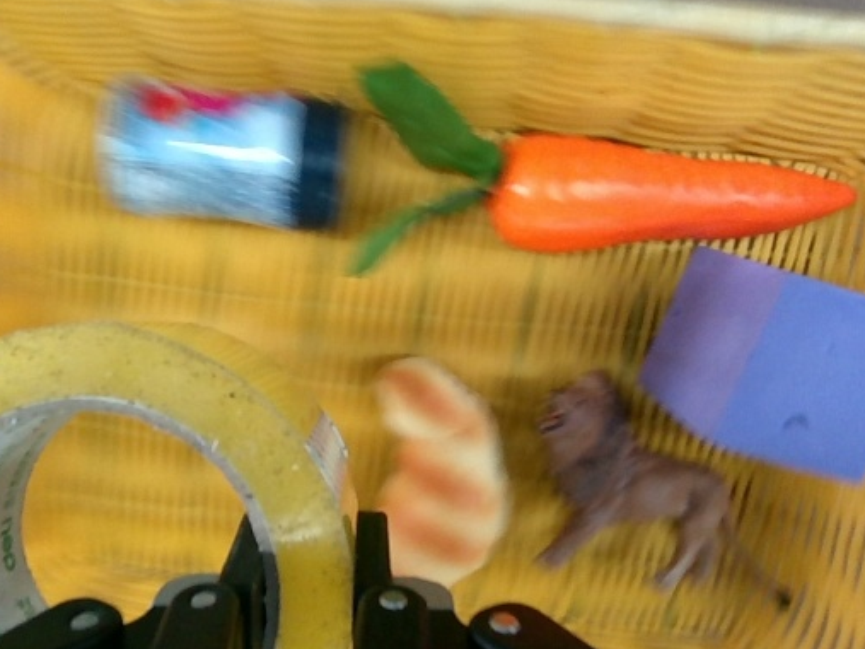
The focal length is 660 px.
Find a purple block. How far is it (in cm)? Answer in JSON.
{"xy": [780, 364], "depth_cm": 21.6}
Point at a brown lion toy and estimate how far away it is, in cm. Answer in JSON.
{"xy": [609, 480], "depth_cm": 25.7}
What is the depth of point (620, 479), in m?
0.258
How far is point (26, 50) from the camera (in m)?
0.234
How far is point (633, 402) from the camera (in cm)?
28.2
